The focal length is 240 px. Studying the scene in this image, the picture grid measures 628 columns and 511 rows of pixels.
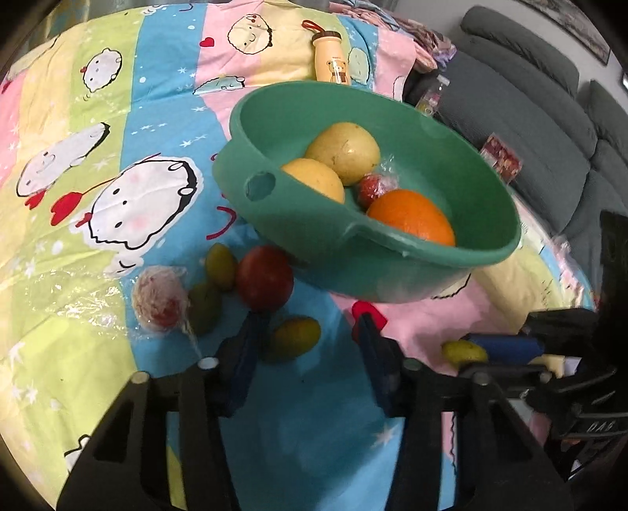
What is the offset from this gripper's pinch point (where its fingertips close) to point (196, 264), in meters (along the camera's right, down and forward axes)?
(-0.071, -0.030, 0.000)

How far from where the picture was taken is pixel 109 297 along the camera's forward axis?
0.335 feet

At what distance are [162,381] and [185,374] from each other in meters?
0.013

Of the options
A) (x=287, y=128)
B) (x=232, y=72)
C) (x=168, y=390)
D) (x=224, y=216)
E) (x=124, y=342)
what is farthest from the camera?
(x=232, y=72)

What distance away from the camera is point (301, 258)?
7.6 centimetres

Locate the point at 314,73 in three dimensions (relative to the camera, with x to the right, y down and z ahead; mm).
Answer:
(-2, -393, 408)

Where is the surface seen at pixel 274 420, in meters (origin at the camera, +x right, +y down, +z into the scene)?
(-0.019, 0.076, 0.093)

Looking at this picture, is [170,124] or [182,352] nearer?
[182,352]

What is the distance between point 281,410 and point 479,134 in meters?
0.788

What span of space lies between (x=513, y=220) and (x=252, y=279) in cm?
16.4

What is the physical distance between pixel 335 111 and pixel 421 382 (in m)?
0.224

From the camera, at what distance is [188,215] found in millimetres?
150

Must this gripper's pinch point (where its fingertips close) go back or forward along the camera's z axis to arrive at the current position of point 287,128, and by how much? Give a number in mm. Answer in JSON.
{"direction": "forward", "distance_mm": 51}

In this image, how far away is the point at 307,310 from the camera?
13.4cm

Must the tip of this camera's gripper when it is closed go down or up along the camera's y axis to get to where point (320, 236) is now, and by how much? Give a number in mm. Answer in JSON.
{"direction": "up", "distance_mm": 41}

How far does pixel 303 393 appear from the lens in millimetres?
104

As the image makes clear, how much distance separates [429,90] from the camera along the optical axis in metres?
0.547

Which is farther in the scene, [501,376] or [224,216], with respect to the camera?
[224,216]

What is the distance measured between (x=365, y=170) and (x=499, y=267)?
174 millimetres

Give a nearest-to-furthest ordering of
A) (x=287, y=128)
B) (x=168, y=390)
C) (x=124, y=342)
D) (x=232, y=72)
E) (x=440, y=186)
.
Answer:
(x=168, y=390)
(x=124, y=342)
(x=287, y=128)
(x=440, y=186)
(x=232, y=72)

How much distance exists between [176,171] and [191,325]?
14.4 centimetres

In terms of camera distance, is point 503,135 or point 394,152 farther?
point 503,135

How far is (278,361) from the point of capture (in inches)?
4.38

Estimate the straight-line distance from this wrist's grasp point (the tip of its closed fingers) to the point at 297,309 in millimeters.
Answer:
11

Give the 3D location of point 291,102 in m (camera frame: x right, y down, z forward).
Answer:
(-0.020, -0.127, 0.168)

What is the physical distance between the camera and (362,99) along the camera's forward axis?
0.646 ft

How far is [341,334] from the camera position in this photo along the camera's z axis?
5.06 inches
